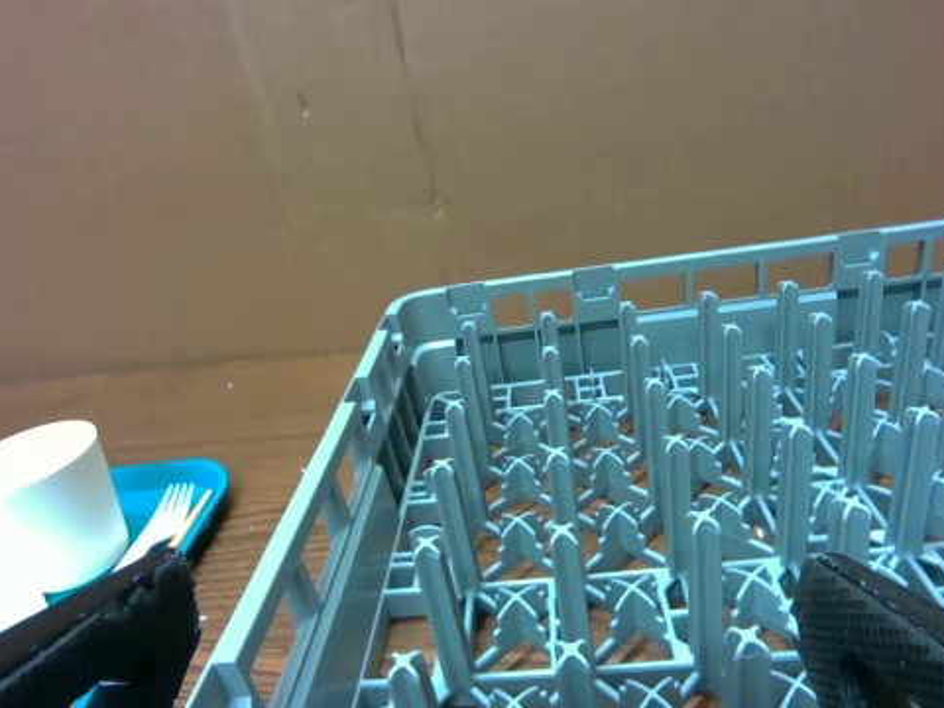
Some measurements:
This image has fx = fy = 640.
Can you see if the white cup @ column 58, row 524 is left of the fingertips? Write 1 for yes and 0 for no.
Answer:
1
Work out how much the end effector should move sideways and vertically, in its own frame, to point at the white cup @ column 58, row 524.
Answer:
24.8cm to the left, then 16.6cm down
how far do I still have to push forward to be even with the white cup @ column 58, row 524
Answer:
Approximately 21.0cm
